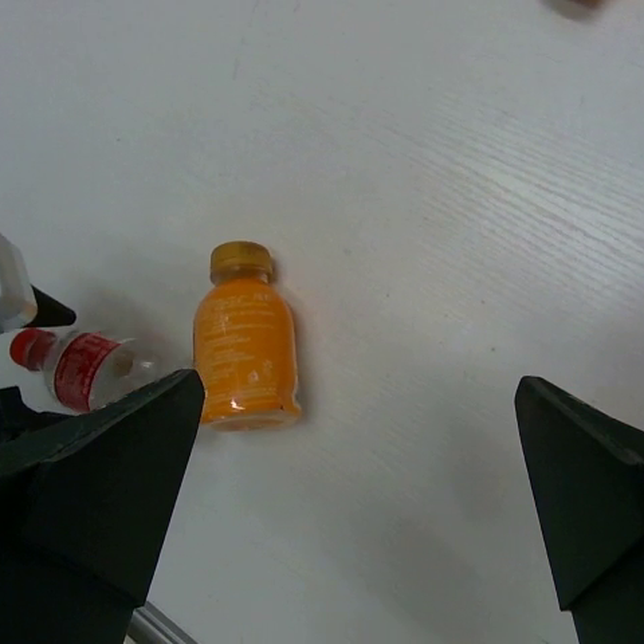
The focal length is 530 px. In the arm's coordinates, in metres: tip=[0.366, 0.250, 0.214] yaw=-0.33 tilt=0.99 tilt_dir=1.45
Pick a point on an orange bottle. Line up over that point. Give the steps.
Orange bottle: pixel (243, 321)
Spot straight below the gripper: (462, 378)
Offset right in the picture ≈ -0.122 m
Offset up in the picture ≈ 0.033 m
Picture right, in the arm's axes = (cos(yaw), sin(yaw)) = (cos(-0.33), sin(-0.33)) = (0.946, -0.324)
Picture up, in the arm's axes = (-sin(yaw), cos(yaw)) = (0.324, 0.946)
Move = offset right · picture right + offset up · picture up = -0.122 · (0.946, -0.324) + 0.033 · (0.324, 0.946) = (-0.105, 0.071) m
Goal = tip + move = (0.366, 0.250) + (-0.105, 0.071) = (0.261, 0.321) m
Length of the move = √((-0.105)² + 0.071²) = 0.127 m
Lined up already (within 0.02 m)? 0.127 ≥ 0.02, so no
